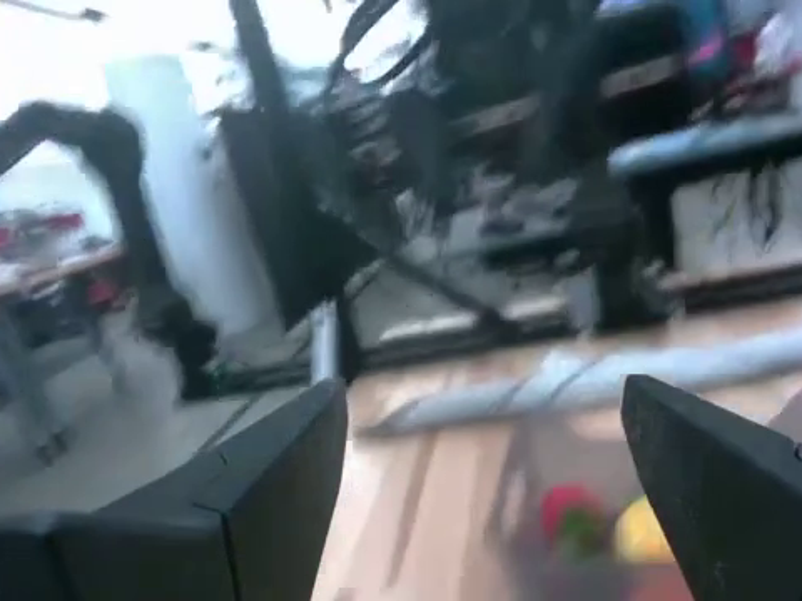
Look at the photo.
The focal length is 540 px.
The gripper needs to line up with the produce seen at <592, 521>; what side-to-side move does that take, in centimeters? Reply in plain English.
The left/right gap between the gripper fingers and the produce seen at <592, 521> measures 8.4 cm right.
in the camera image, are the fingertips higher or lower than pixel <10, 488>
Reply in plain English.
In the camera image, the fingertips appear higher than pixel <10, 488>.
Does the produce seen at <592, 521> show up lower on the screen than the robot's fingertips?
Yes.
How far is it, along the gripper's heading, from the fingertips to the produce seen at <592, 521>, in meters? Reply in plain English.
The approach-axis offset between the TCP and the produce seen at <592, 521> is 0.162 m.
